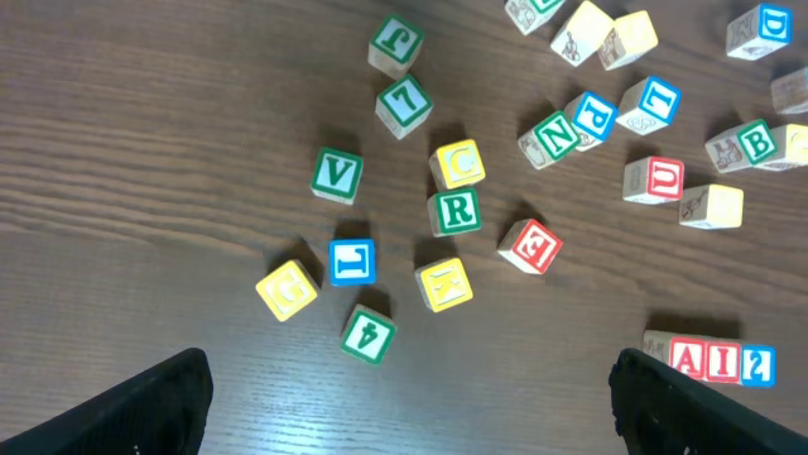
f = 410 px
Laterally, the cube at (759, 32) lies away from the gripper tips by 0.288m to the right.
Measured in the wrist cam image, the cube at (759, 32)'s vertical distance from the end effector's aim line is 0.070m up.
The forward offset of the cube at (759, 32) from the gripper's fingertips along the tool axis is 0.300m.
